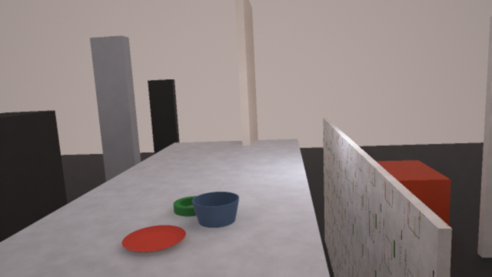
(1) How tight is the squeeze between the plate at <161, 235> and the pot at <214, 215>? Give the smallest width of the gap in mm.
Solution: ~53 millimeters
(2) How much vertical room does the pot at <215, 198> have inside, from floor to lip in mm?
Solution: ~56 millimeters
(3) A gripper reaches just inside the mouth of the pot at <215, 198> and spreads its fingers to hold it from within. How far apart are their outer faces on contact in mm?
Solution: ~120 millimeters
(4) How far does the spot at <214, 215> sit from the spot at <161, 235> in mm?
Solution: ~140 millimeters
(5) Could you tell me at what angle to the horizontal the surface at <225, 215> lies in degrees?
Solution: ~77°
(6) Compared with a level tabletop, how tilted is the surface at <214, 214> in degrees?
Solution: ~78°
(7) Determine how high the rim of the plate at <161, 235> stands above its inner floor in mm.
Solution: ~8 millimeters
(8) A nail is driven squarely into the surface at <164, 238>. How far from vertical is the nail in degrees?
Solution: ~0°
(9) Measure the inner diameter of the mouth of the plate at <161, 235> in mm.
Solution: ~145 millimeters
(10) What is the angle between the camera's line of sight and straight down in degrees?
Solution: ~81°
